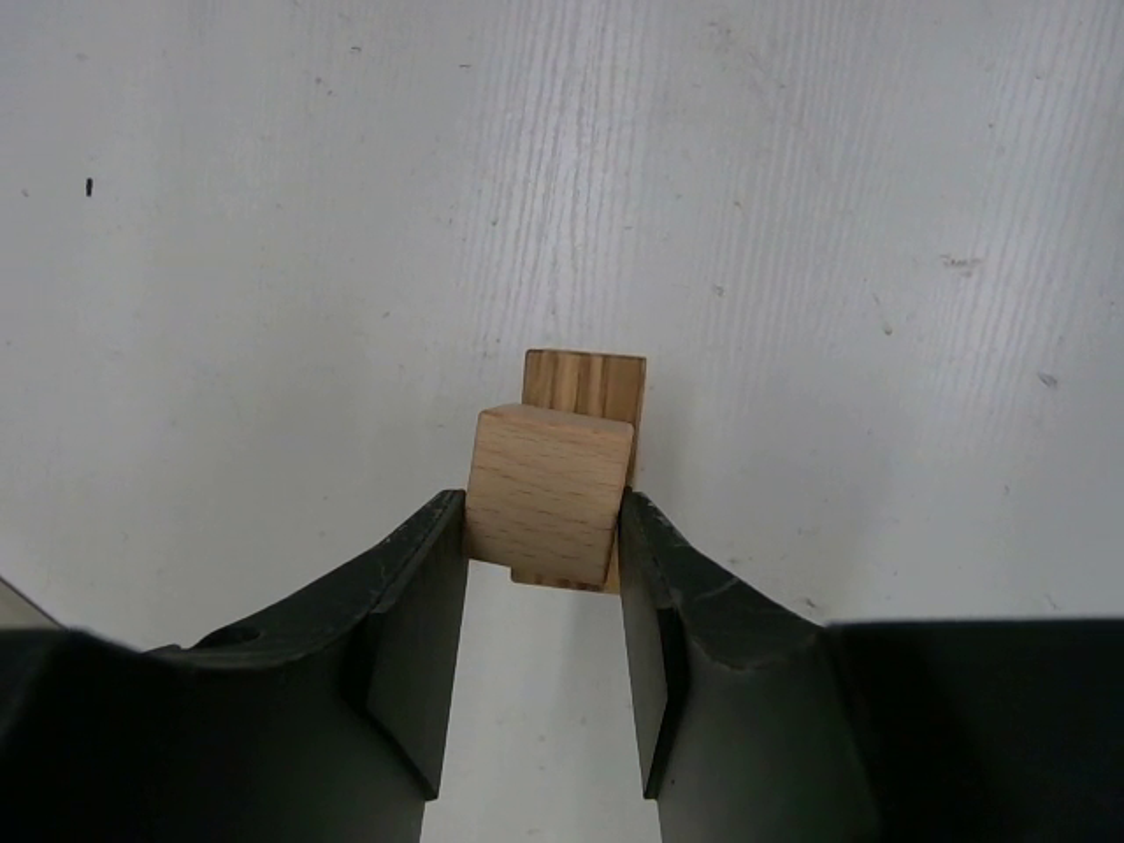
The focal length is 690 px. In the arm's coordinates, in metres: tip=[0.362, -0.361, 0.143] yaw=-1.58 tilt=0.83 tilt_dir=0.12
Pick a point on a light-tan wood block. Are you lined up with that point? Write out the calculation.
Light-tan wood block: pixel (548, 473)
Going straight down, the gripper lands at: (540, 506)
Gap right in the image ≈ 0.005 m
Gap up in the image ≈ 0.009 m
Image right, in the arm's axes = (cos(yaw), sin(yaw)) = (cos(-1.58), sin(-1.58)) = (-0.009, -1.000)
Image up, in the arm's axes = (-sin(yaw), cos(yaw)) = (1.000, -0.009)
Move = gap right · image right + gap up · image up = 0.005 · (-0.009, -1.000) + 0.009 · (1.000, -0.009) = (0.009, -0.005) m
New position = tip + move = (0.362, -0.361) + (0.009, -0.005) = (0.371, -0.366) m
Length of the move = √(0.009² + (-0.005)²) = 0.010 m
Lined up (within 0.02 m)? 0.010 < 0.02, so yes
